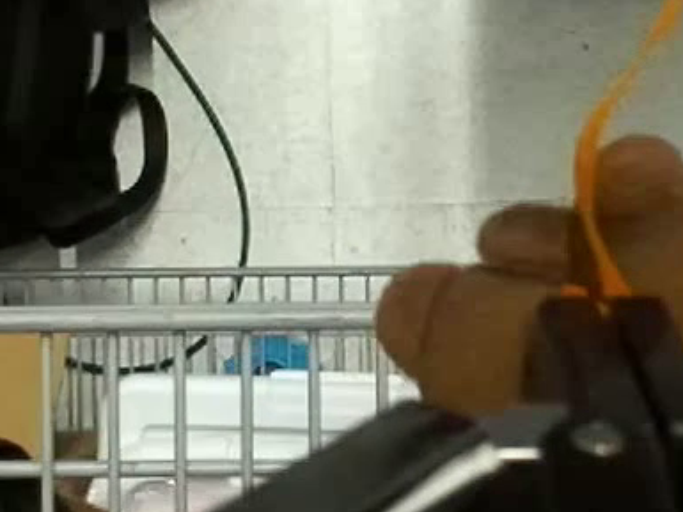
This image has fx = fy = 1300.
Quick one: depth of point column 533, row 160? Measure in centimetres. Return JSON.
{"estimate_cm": 108.3}
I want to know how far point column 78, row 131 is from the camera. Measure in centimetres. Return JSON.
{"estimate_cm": 101.5}
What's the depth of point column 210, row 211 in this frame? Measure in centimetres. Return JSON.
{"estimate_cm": 111.3}
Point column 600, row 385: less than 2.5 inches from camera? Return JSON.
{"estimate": false}
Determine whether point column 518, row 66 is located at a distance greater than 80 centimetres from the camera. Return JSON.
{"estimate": true}
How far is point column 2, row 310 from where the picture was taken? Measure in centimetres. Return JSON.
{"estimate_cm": 38.7}
